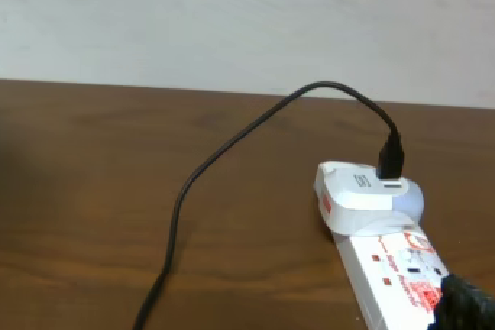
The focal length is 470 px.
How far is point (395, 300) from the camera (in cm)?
28.5
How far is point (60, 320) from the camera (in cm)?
28.9
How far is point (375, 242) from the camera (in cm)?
33.1
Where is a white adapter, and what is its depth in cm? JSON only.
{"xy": [371, 207], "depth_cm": 34.0}
